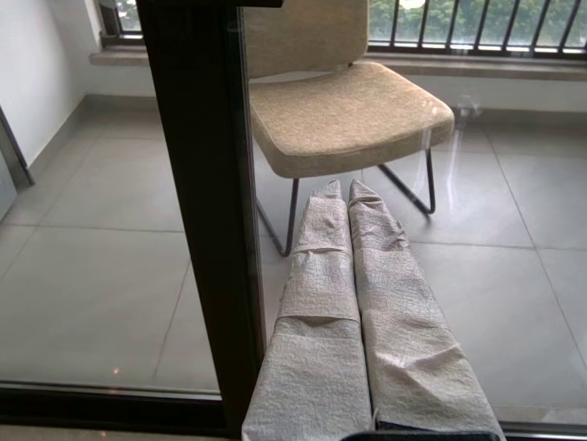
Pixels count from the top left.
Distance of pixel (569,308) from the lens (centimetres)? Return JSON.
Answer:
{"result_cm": 128.5}
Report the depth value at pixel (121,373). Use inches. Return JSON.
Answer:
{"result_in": 46.5}
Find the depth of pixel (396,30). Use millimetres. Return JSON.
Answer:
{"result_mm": 1758}
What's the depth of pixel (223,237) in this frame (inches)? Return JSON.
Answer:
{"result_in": 25.2}
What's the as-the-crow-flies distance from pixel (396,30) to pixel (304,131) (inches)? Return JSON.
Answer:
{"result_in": 29.8}
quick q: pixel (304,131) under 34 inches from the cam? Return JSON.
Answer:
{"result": false}
